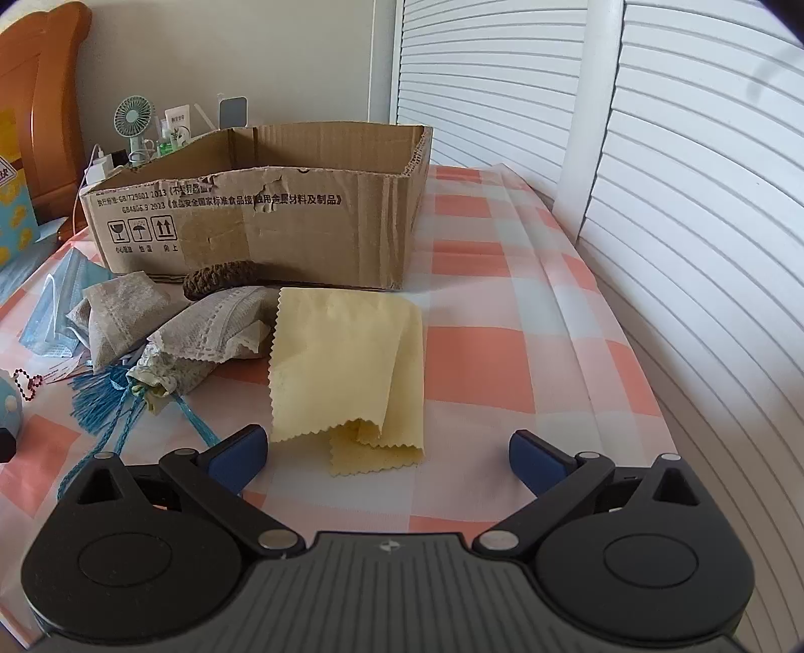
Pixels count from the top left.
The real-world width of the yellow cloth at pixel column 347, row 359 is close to 67 mm.
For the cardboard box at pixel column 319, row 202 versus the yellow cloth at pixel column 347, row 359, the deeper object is the cardboard box.
